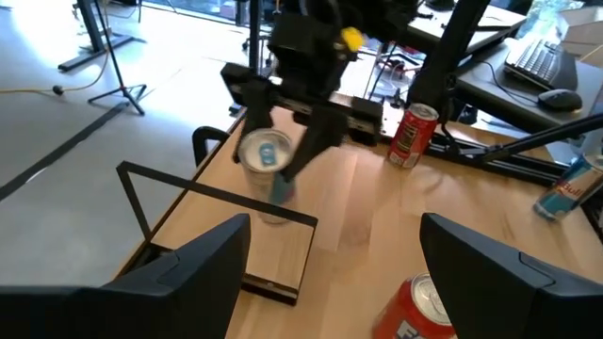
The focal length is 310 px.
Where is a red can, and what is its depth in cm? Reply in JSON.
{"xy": [419, 121], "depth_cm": 56.5}
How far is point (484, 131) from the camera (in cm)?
77.2
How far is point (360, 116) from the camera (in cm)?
29.1
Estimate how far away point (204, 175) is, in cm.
48.0
